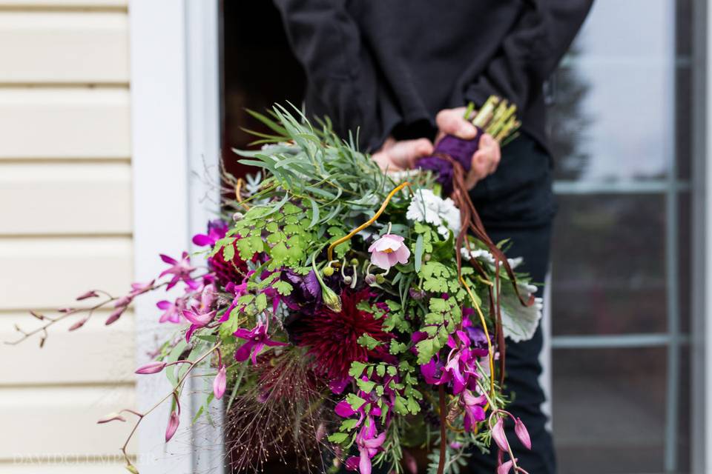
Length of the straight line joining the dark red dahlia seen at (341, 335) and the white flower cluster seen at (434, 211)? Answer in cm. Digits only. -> 21.0
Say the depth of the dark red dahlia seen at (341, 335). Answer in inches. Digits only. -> 33.0
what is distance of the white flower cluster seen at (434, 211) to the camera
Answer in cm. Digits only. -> 91.2
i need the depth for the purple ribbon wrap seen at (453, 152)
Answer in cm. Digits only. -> 105.9
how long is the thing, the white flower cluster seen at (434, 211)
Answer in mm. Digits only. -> 71
